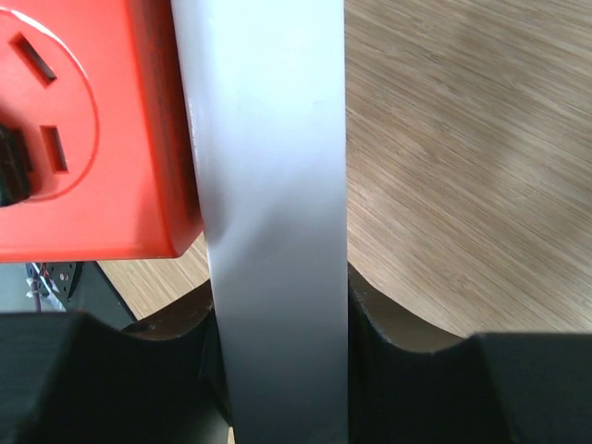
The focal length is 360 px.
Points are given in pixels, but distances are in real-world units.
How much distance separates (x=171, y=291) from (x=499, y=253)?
0.922 feet

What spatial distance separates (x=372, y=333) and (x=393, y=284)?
151 mm

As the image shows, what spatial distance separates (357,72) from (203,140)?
0.173 metres

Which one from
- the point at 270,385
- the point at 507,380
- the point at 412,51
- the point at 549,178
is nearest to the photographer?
the point at 507,380

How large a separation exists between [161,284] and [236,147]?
32.0 centimetres

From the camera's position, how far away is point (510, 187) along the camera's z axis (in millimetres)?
176

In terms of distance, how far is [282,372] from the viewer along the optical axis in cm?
8.8

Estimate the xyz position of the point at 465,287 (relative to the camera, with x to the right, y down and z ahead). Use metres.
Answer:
(0.090, 0.035, 0.192)

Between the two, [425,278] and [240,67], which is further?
[425,278]

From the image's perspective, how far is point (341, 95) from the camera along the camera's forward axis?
0.067m

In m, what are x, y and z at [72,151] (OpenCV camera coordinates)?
(-0.037, -0.011, 0.059)

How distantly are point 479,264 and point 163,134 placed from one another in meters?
0.175

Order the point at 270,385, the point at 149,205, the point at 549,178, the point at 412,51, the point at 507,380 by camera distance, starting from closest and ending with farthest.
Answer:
the point at 507,380
the point at 149,205
the point at 270,385
the point at 549,178
the point at 412,51

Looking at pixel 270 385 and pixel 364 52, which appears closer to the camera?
pixel 270 385

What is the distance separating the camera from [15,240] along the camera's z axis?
6.6cm

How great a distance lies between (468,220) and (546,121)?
0.187ft

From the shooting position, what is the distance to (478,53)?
0.179m

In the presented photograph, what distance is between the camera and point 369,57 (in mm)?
212

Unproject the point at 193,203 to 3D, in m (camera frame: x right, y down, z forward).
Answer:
(-0.022, -0.004, 0.077)

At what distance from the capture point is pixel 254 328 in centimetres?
8.3

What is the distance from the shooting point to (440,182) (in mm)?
195

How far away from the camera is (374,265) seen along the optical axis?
8.74 inches
